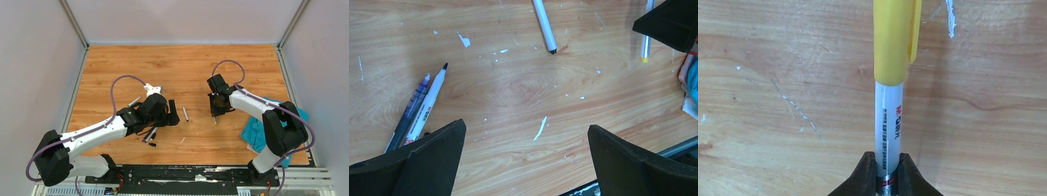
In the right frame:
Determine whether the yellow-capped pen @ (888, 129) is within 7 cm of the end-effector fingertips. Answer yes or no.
yes
